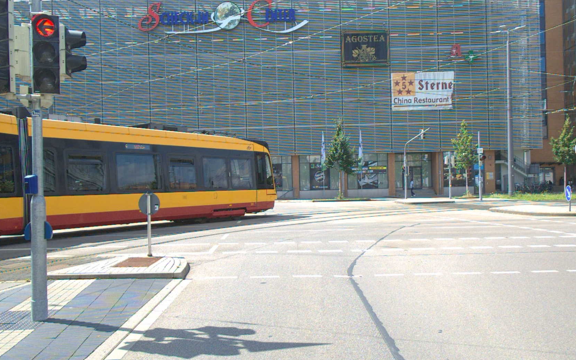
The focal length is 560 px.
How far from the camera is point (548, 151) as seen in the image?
66901mm

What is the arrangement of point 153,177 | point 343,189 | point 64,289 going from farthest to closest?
1. point 343,189
2. point 153,177
3. point 64,289

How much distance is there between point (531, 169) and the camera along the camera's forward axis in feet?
211

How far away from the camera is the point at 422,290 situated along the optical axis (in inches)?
309

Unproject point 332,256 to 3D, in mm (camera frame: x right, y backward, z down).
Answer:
(909, -11379, 1491)

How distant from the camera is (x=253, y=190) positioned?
23721 mm

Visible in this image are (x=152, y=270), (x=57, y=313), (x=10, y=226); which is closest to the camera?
(x=57, y=313)

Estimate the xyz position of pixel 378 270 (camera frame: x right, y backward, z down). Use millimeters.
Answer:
(1560, -9555, 1491)

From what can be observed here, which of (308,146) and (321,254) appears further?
(308,146)

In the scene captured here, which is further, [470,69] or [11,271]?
[470,69]

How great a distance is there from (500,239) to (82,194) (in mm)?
11914

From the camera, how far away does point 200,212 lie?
68.9ft

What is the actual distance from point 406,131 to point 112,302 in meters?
57.0

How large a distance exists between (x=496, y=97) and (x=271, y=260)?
60.3 m

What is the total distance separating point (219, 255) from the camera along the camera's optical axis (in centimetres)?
1171

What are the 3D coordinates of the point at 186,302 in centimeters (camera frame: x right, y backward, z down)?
(-129, -706, 147)

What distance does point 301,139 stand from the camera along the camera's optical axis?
203ft

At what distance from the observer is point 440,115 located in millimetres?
61662

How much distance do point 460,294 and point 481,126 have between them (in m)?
57.7

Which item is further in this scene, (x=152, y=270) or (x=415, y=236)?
(x=415, y=236)

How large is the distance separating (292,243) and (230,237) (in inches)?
90.0

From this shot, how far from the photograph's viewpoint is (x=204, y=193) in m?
21.2

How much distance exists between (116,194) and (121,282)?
9783mm
